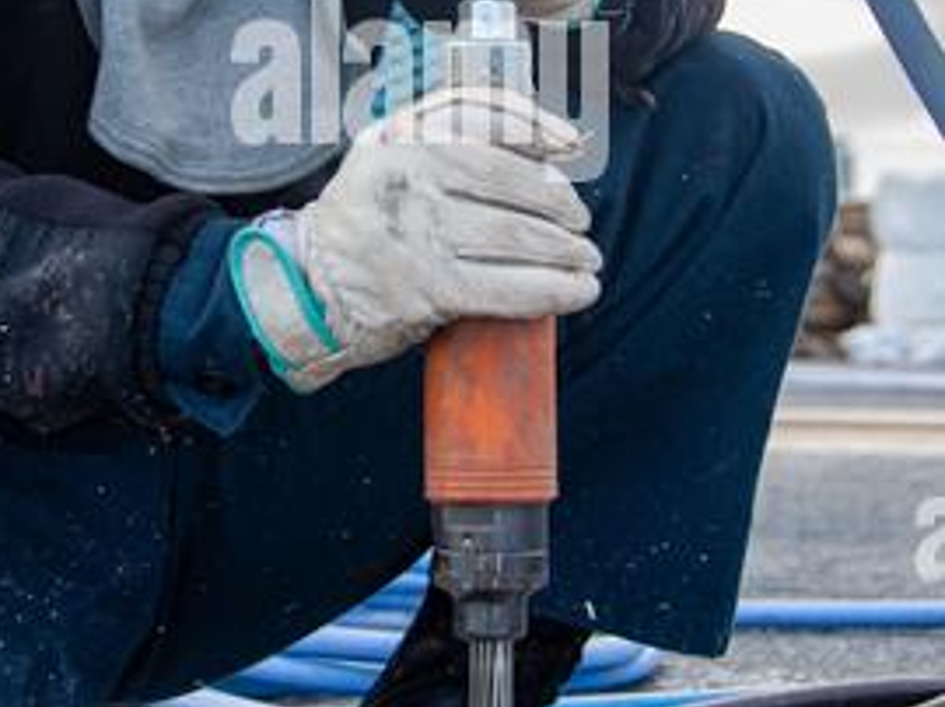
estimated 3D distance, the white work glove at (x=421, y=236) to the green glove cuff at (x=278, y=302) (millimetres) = 81
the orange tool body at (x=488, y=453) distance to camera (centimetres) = 137.7
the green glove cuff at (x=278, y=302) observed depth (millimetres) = 1434
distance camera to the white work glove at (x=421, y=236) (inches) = 54.8
